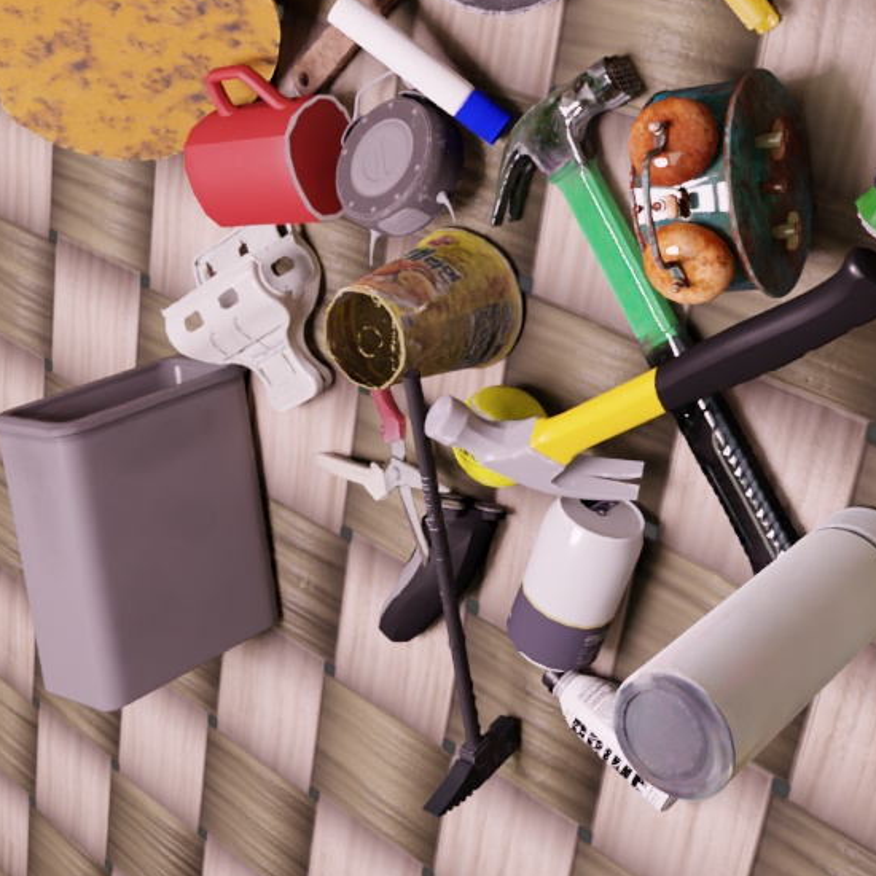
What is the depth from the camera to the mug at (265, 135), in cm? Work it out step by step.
Edge pixels: (183, 145), (341, 145)
Actual size parallel to the image plane ≈ 11.0 cm
Size in the image = 341 - 183 = 158 px
Focal length ≈ 1460 px
Distance from the camera = focal length · actual size / size in the image = 1460 · 11.0 / 158 = 101.6 cm
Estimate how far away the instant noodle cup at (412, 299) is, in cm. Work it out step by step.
Edge pixels: (321, 330), (520, 286)
Actual size parallel to the image plane ≈ 13.4 cm
Size in the image = √((520 - 321)² + (330 - 286)²) = 204 px
Distance from the camera = focal length · actual size / size in the image = 1460 · 13.4 / 204 = 95.9 cm
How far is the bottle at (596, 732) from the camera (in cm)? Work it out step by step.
Edge pixels: (577, 672), (658, 811)
Actual size parallel to the image plane ≈ 10.7 cm
Size in the image = √((658 - 577)² + (811 - 672)²) = 161 px
Distance from the camera = focal length · actual size / size in the image = 1460 · 10.7 / 161 = 97.0 cm
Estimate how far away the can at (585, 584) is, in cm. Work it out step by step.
Edge pixels: (605, 501), (545, 670)
Actual size parallel to the image plane ≈ 11.6 cm
Size in the image = √((605 - 545)² + (670 - 501)²) = 179 px
Distance from the camera = focal length · actual size / size in the image = 1460 · 11.6 / 179 = 94.6 cm
